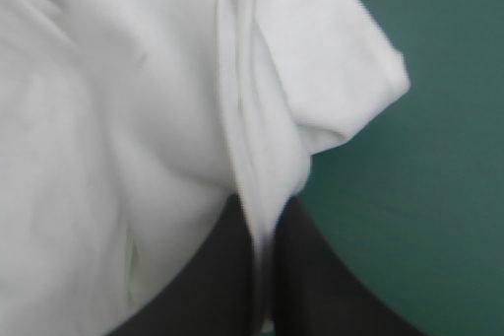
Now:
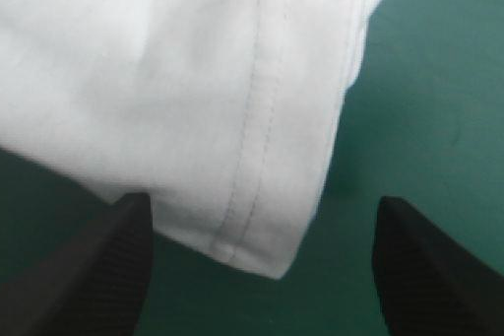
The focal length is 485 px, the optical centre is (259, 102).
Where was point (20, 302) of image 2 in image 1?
on the gripper
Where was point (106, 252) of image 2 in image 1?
on the gripper
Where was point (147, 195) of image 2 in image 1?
on the gripper
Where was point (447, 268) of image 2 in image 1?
on the gripper
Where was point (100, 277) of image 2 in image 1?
on the gripper
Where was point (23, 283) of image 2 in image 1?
on the gripper
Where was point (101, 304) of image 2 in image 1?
on the gripper
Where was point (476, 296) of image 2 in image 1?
on the gripper
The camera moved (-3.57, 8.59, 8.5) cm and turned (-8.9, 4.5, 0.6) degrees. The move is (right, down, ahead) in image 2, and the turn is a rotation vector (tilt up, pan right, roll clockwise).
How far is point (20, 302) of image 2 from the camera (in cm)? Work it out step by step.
Match in image 1: it moves with the camera, so can't triangulate
Depth by eye: about 7.3 cm
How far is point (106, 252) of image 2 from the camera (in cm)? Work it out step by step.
Match in image 1: it moves with the camera, so can't triangulate
Depth by eye: about 9.1 cm
